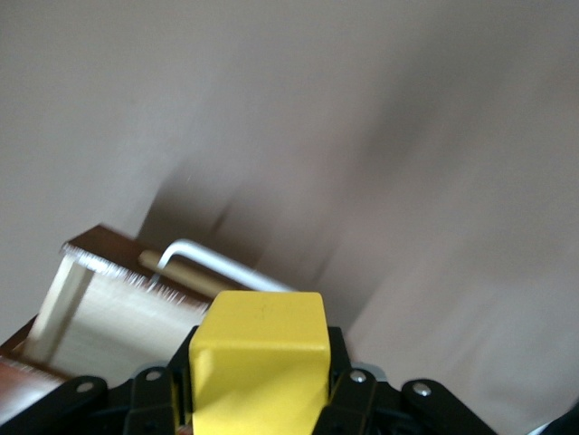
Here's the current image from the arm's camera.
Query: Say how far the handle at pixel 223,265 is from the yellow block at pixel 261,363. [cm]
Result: 25.0
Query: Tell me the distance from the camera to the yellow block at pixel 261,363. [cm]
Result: 12.5
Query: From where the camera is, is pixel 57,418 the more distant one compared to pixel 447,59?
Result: No.
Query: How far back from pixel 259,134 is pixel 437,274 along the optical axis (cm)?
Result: 7.7
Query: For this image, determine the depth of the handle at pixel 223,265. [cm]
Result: 36.8
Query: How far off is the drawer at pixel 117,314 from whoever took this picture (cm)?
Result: 40.8
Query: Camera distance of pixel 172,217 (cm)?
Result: 50.5
